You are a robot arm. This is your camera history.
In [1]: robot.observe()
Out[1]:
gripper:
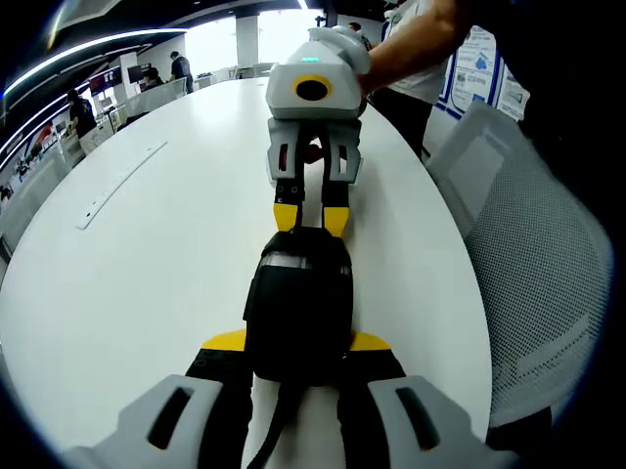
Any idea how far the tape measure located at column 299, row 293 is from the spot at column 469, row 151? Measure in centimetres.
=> About 39.4 cm.
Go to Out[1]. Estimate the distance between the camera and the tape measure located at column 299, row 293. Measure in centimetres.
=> About 7.7 cm.
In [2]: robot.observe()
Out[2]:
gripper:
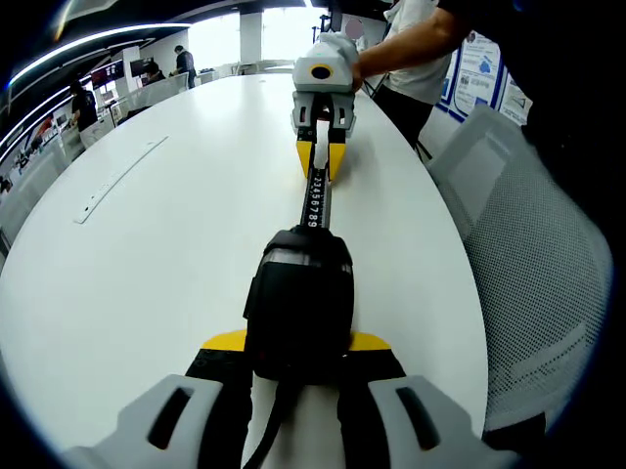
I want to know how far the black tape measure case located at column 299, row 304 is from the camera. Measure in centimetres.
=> About 7.4 cm.
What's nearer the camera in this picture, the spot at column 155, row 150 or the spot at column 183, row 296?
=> The spot at column 183, row 296.
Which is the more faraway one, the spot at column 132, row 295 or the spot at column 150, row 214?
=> The spot at column 150, row 214.
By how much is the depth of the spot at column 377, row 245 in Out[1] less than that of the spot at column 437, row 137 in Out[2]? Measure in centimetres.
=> 170.5 cm.
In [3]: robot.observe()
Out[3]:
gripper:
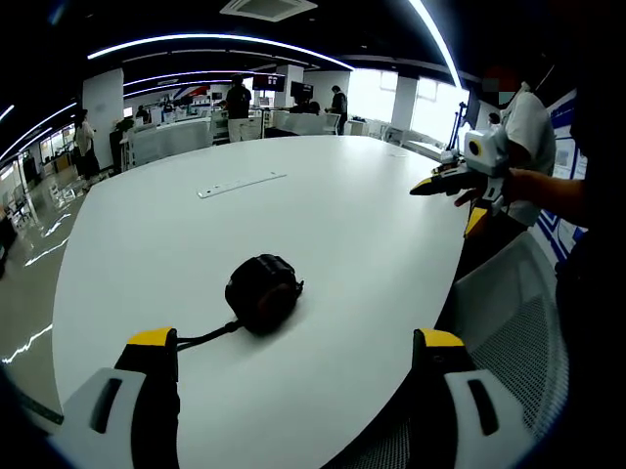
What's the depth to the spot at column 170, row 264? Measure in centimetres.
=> About 30.4 cm.
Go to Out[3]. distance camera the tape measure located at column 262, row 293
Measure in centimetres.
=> About 20.5 cm.
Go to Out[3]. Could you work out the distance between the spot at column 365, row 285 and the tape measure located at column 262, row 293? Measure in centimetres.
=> About 18.2 cm.
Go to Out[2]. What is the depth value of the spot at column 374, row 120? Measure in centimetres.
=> About 49.7 cm.
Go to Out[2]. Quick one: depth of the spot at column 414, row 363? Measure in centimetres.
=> About 12.5 cm.
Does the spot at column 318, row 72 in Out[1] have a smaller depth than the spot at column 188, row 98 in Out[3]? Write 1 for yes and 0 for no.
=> 1
